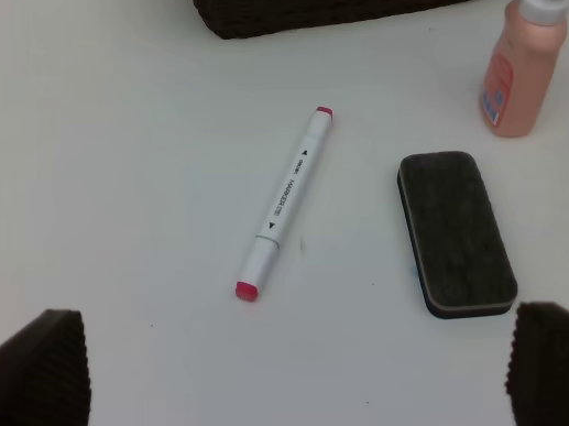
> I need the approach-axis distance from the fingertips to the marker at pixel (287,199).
30.3 cm.
